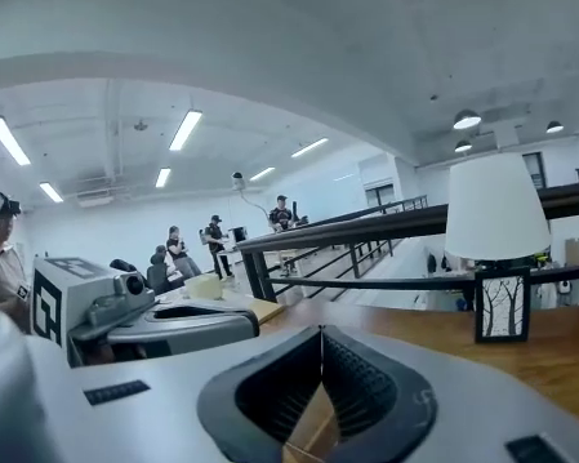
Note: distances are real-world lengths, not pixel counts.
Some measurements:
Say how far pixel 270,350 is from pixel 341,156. 543.6 cm
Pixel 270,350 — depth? 8.0 cm
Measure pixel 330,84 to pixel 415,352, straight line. 261.1 cm
